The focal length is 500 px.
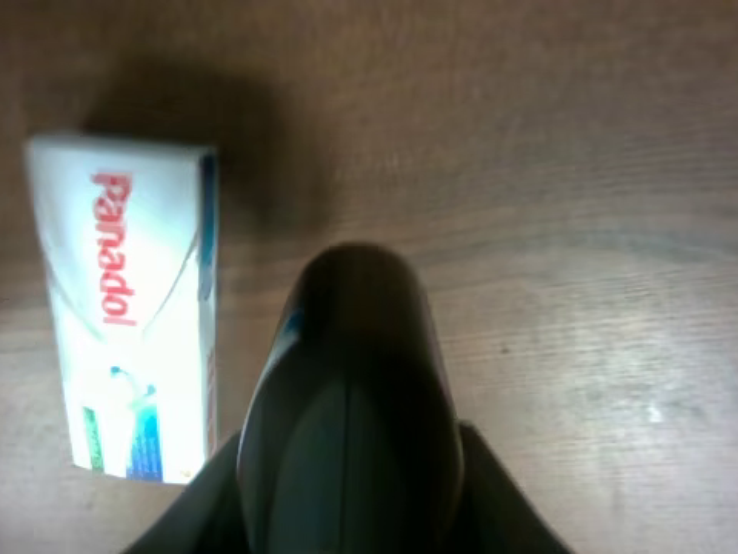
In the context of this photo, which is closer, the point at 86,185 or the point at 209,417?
the point at 86,185

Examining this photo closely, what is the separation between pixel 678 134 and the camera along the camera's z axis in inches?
5.98

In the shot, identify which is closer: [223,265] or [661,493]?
[223,265]

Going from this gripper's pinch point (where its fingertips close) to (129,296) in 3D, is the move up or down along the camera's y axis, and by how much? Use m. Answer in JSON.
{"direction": "up", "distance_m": 0.028}

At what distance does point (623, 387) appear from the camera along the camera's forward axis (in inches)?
7.27

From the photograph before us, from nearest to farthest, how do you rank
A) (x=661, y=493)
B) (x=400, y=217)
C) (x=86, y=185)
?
(x=86, y=185) < (x=400, y=217) < (x=661, y=493)

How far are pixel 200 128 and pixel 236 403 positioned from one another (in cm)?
10.6

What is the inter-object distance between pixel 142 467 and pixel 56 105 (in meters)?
0.13

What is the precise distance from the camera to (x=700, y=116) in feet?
0.49

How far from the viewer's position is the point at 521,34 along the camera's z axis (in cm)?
14.3

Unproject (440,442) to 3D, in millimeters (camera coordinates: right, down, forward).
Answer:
(10, 23, 69)

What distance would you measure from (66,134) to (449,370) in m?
0.16

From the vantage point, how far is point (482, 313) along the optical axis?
0.578 ft

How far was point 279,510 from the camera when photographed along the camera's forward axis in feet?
0.21

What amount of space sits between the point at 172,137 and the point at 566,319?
0.475 feet

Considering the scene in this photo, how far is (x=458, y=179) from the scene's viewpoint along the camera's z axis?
15.9 centimetres

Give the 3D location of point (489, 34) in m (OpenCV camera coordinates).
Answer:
(0.034, -0.068, 0.144)

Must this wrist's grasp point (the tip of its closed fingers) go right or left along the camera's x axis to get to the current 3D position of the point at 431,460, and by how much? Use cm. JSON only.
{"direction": "right", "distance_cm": 1.7}

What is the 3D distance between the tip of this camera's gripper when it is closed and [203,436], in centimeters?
9.7

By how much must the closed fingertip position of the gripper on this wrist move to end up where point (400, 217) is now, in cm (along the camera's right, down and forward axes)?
(1.9, -5.4, 7.0)

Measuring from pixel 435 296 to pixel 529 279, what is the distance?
1.22 inches

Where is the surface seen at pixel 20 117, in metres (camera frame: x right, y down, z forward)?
(-0.117, -0.054, 0.157)

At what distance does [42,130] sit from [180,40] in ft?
0.19

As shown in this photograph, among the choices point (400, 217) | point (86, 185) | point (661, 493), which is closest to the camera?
point (86, 185)

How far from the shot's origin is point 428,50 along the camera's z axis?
0.15 meters

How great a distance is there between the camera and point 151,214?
141 millimetres
